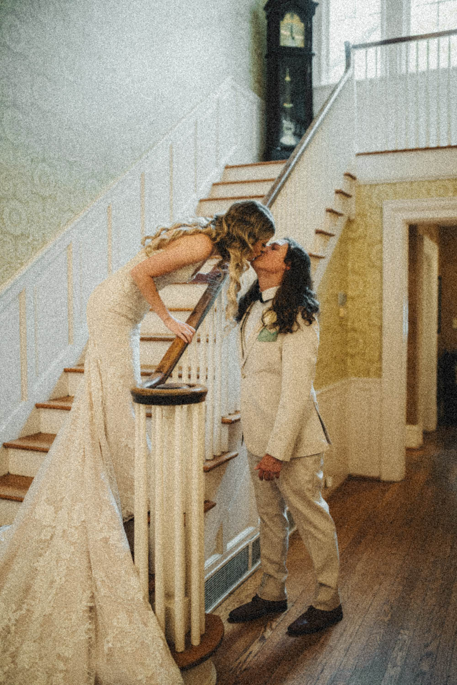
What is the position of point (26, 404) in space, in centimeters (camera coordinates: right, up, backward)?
(-109, -33, -301)

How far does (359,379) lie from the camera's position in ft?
15.4

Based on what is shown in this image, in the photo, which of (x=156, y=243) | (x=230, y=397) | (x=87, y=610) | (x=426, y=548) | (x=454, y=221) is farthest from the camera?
(x=454, y=221)

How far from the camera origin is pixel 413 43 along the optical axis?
19.9 ft

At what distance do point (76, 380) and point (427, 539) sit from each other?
7.46 ft

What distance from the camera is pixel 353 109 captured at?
4445 mm

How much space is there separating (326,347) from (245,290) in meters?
1.70

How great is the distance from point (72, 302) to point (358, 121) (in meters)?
4.14

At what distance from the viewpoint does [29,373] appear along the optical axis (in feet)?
9.99

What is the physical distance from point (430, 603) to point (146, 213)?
301cm

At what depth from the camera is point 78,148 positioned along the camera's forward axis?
135 inches

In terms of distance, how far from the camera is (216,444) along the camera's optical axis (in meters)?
2.51

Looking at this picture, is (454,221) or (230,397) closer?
(230,397)

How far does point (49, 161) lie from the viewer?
10.5 feet

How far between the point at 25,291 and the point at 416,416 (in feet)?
13.8

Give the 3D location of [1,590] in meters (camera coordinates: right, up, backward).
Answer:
(-0.73, -0.79, -1.79)

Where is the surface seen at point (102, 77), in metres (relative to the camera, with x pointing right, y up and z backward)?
(-0.82, 1.72, -3.65)

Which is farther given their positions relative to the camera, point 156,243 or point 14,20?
point 14,20

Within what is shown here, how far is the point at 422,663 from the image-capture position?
2.11 metres

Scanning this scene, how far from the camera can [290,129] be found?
573 centimetres

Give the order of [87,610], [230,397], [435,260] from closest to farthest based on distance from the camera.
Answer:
[87,610] < [230,397] < [435,260]

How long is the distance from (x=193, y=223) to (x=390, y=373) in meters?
3.02

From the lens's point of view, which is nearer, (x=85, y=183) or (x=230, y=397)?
(x=230, y=397)
